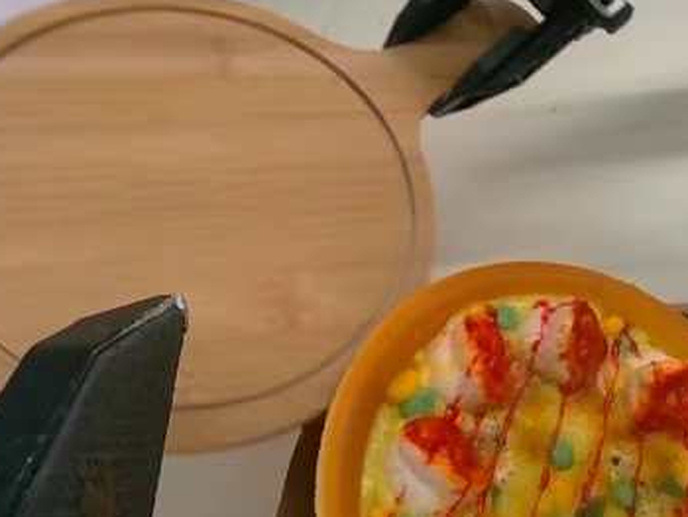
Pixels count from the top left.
<question>how much deeper in the frame is pixel (358, 77) than pixel (101, 172)
Answer in cm. No need to be exact.</question>
<answer>4 centimetres</answer>
<question>Is pixel (236, 36) less than 16 centimetres from the camera?</question>
<answer>no</answer>
<question>Distance of pixel (337, 209) from the lens? Answer in cm. No need to be exact.</question>
<answer>30 centimetres</answer>
<question>Along the viewing direction, how far away is pixel (293, 419)? Answer in cm. No need to be exact.</question>
<answer>27 centimetres</answer>
